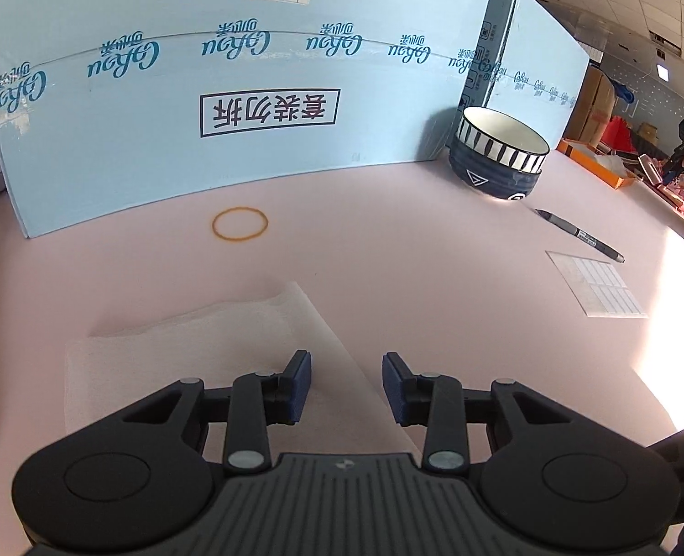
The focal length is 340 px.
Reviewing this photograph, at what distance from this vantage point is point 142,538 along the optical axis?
3.4cm

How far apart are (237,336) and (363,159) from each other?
253mm

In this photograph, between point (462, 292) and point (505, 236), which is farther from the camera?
point (505, 236)

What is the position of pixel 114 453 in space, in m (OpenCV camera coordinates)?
(-0.046, 0.035, 0.051)

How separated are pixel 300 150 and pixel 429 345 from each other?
0.708ft

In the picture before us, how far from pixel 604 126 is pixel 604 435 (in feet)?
4.693

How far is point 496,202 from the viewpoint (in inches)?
14.21

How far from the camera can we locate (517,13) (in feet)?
1.019

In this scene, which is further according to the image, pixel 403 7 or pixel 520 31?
pixel 520 31

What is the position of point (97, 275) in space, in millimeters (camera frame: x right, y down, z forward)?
(-163, -2, 186)

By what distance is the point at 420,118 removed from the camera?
354 mm

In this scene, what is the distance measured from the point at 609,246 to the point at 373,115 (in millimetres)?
352

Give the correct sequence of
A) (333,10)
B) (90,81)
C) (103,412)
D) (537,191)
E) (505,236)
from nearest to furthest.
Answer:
(103,412), (90,81), (333,10), (505,236), (537,191)

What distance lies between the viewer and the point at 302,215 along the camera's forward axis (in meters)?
0.269

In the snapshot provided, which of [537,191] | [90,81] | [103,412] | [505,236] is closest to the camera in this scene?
[103,412]

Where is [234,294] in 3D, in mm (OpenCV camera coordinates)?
(-64, 10, 197)

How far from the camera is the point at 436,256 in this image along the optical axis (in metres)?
0.259

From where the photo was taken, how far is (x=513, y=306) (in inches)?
9.10

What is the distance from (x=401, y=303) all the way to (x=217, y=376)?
120 millimetres

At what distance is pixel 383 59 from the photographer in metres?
0.279

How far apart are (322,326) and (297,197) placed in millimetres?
140

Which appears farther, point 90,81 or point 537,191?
point 537,191

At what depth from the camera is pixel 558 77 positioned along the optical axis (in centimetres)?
47.7
